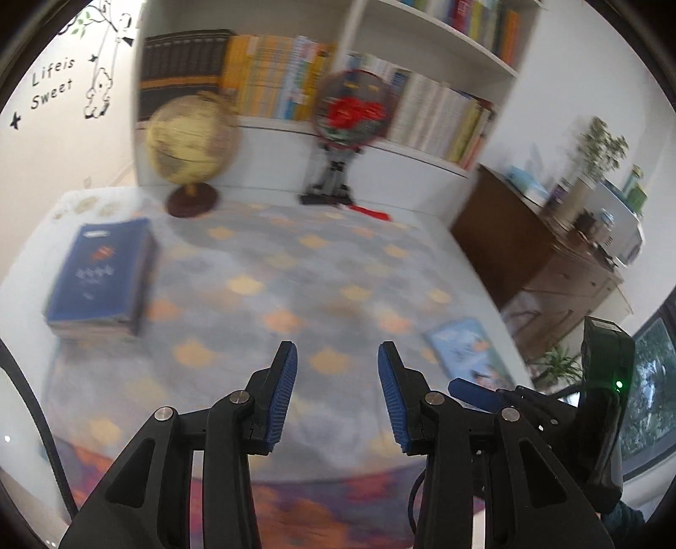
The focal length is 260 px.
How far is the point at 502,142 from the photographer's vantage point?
602mm

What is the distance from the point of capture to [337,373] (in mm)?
350

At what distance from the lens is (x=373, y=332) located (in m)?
0.415

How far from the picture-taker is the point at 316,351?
1.198 feet

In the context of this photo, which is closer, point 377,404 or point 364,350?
point 377,404

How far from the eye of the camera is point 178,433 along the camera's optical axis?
0.198 ft

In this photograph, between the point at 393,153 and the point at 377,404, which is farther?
the point at 393,153

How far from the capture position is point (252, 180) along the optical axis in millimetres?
623

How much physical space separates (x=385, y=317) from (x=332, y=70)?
56.7 centimetres

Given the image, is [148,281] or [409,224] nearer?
[148,281]

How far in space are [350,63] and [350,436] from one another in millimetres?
726

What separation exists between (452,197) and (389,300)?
50.9 centimetres

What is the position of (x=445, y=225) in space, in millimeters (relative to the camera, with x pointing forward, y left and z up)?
(838, -385, 197)

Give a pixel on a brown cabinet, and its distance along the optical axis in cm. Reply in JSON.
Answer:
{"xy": [549, 270], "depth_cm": 50.3}

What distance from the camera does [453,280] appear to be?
0.579 m

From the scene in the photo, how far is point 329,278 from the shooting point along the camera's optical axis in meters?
0.470

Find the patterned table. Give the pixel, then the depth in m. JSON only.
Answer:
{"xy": [295, 270], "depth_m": 0.463}

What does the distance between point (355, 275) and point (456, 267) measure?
1.008 ft

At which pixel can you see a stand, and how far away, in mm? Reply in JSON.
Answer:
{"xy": [333, 181], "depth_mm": 636}

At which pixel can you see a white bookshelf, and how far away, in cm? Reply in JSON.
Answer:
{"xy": [415, 179], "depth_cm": 69.3}

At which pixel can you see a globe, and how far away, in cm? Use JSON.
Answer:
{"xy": [190, 139], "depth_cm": 35.5}

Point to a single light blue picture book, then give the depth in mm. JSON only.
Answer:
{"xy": [469, 350], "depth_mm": 426}

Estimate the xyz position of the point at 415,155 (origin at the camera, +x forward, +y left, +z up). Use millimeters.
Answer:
(639, -223, 351)
